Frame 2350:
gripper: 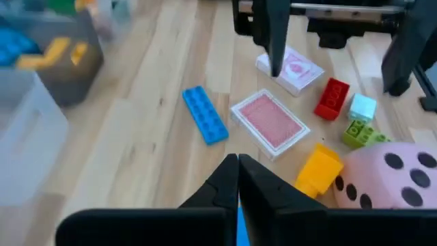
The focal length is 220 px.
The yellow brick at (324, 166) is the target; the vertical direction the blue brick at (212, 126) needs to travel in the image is down.
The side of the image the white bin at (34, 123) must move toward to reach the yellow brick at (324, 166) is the right.
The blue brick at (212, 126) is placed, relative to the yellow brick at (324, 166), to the left in this shot.
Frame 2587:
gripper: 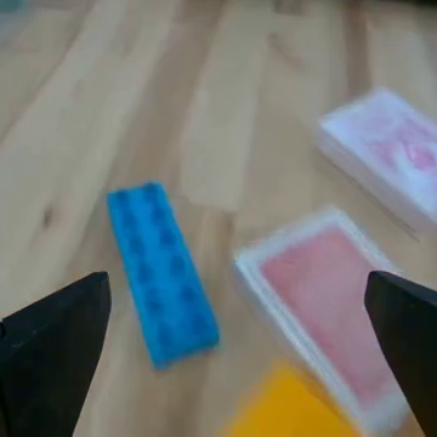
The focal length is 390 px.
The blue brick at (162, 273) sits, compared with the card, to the left in the photo.
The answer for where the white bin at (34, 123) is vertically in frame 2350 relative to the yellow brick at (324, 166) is up.
